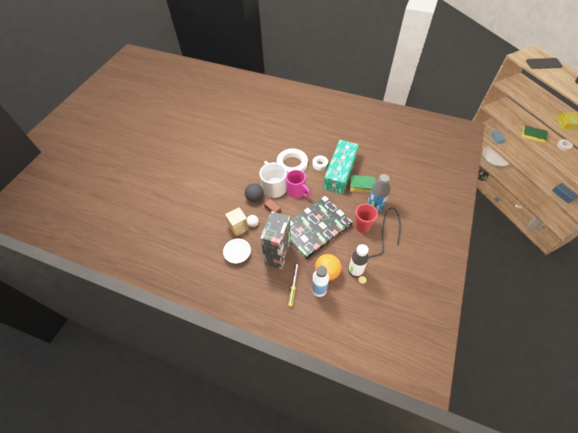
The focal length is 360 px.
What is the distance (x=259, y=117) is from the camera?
1.50 m

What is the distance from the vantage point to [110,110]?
1.55 meters

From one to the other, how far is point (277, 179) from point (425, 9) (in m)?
1.61

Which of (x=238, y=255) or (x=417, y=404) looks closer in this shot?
(x=417, y=404)

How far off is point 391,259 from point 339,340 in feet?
1.02

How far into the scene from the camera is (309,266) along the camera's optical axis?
3.665 ft

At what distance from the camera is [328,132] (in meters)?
1.44

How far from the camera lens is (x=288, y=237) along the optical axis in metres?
1.09

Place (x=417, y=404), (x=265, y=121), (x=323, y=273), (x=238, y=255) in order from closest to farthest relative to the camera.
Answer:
(x=417, y=404), (x=323, y=273), (x=238, y=255), (x=265, y=121)

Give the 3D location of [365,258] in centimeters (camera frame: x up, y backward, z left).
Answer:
(-11.9, -100.2, -21.5)

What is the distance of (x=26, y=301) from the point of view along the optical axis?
1557mm

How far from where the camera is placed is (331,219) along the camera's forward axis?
1.19 m

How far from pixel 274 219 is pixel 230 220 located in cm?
18.7

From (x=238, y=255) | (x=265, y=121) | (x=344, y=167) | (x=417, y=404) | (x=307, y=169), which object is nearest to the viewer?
(x=417, y=404)

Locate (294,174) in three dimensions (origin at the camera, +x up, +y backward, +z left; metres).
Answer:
(0.149, -1.253, -0.019)

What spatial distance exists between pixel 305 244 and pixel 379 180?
308 mm

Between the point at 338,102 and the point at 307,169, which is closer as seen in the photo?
the point at 307,169

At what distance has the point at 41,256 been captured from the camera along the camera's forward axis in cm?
66.1

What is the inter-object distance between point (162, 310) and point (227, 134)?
38.75 inches

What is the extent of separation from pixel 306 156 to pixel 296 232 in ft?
1.19

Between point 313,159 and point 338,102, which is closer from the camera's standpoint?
point 313,159

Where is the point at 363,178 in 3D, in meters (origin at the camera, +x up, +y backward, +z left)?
(0.136, -1.274, -0.268)

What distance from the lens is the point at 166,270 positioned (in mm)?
1119
